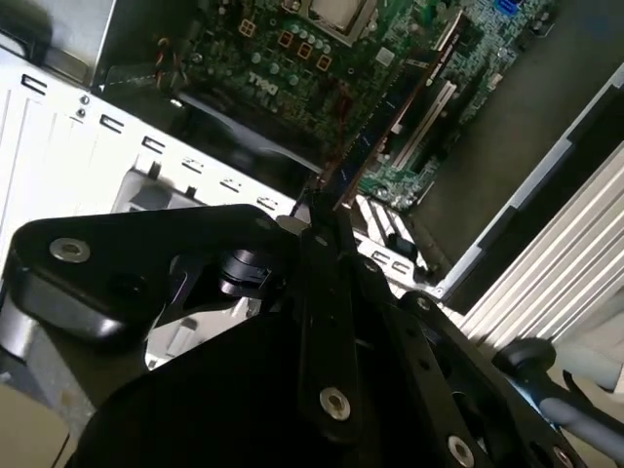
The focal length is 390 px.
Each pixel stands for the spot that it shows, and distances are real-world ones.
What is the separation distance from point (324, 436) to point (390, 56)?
33.3 cm

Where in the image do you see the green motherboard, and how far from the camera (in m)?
(322, 49), 0.324 m

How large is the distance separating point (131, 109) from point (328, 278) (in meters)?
0.163

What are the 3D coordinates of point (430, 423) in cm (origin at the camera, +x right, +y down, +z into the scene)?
(2.0, 3.2, 6.5)

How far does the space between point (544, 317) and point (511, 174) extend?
0.318m

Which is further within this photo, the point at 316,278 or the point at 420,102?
the point at 420,102

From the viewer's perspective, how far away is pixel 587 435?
1.427ft

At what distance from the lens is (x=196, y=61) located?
32.5cm

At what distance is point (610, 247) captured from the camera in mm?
434

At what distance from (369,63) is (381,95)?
29mm

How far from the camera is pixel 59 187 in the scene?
1.265 ft

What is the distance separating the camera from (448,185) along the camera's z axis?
0.334 meters

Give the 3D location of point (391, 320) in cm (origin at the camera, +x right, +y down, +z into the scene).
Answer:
(1.9, 2.0, 9.1)

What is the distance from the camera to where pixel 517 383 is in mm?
488

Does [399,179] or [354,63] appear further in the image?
[399,179]

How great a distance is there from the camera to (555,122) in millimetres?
239

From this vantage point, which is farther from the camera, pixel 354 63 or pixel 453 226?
pixel 354 63

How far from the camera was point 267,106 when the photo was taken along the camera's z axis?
344 millimetres
